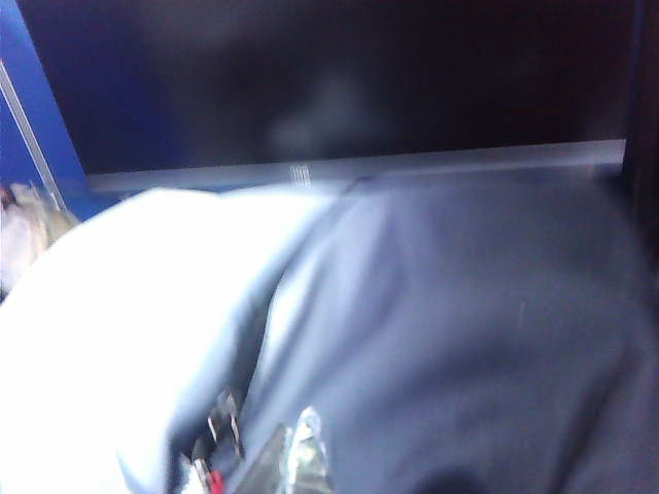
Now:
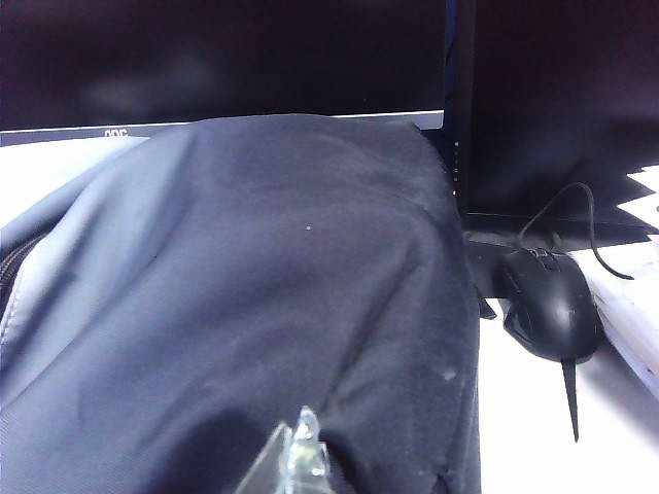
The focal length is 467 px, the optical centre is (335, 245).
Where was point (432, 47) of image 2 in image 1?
[614, 82]
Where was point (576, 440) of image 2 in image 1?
out of view
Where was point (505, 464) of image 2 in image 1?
out of view
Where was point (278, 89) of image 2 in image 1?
[446, 129]
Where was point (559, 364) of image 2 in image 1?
out of view
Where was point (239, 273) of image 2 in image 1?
[455, 355]
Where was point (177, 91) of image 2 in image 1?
[352, 136]
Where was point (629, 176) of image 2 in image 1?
out of view
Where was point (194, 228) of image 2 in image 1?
[409, 307]
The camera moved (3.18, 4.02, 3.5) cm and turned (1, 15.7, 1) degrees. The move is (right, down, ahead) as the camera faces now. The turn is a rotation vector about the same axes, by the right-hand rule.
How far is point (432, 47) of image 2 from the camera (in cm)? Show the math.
In image 1: (614, 82)
Lens distortion: small
Without the rotation = (614, 82) rotated by (-1, -15.7, -1) degrees = (458, 105)
Parallax in y = 105 - 47 = 58 px
Pixels from centre = 105 - 245 = -140 px
Depth = (focal length × move down - pixels from centre × move ahead) / parallax = (467 × 4.02 - (-140) × 3.5) / 58 = (1877.34 - (-490)) / 58 = 2367.34 / 58 = 40.8 cm
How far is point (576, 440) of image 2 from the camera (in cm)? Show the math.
In image 1: out of view, so can't triangulate
Depth by eye ≈ 30.0 cm
